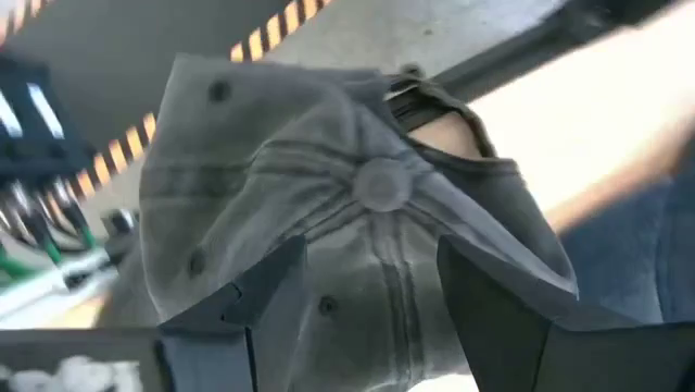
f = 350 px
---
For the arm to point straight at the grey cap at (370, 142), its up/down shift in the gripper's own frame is three centimetres up.
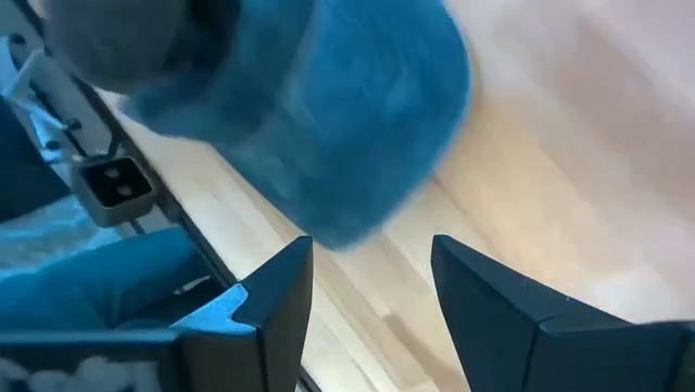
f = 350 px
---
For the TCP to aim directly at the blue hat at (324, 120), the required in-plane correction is two centimetres left and three centimetres up.
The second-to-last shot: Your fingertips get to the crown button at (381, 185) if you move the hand zero centimetres right, two centimetres up and two centimetres forward.
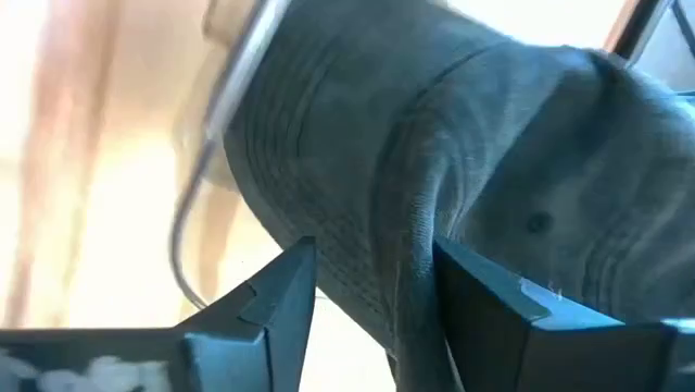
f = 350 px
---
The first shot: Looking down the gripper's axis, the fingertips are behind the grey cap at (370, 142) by three centimetres.
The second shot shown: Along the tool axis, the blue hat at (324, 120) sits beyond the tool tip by eight centimetres.
